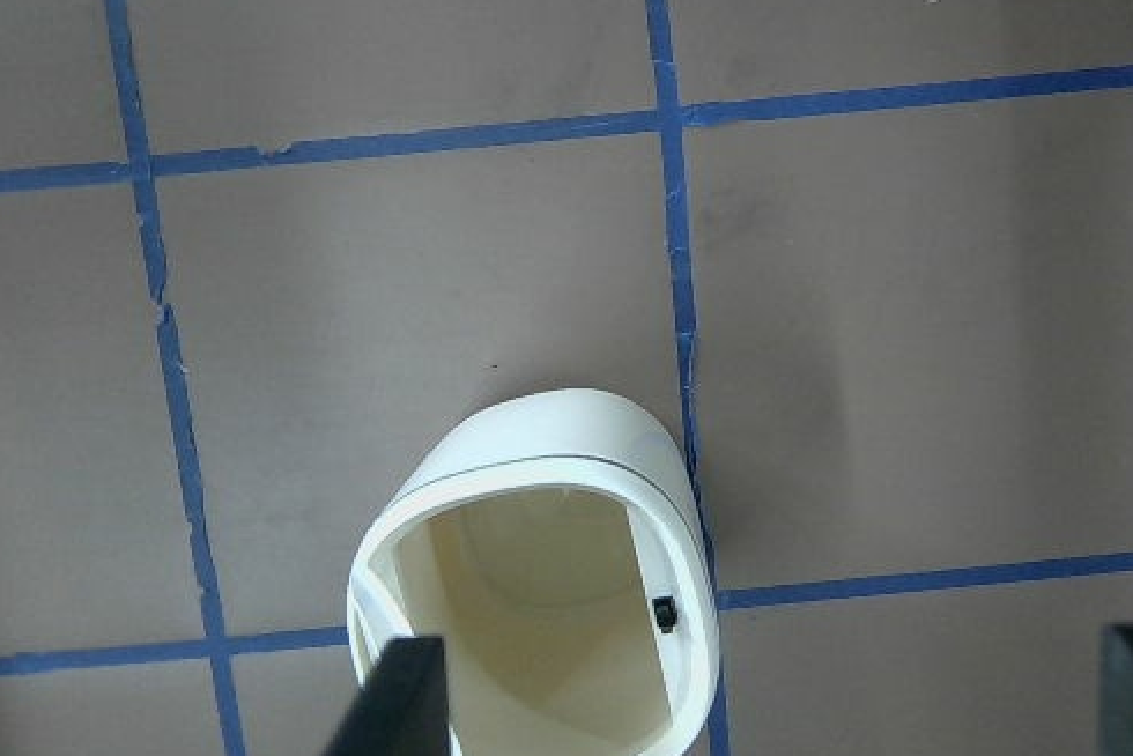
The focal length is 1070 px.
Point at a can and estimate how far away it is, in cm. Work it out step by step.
Position in the image: (544, 440)
Opposite edges: (346, 638), (708, 571)
Apparent size = √((708 - 346)² + (638 - 571)²) = 368 px
Real size ≈ 13.1 cm
Depth = focal length × real size / apparent size = 1070 × 13.1 / 368 = 38.1 cm
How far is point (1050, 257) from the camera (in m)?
0.508
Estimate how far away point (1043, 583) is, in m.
0.533
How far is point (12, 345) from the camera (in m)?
0.500
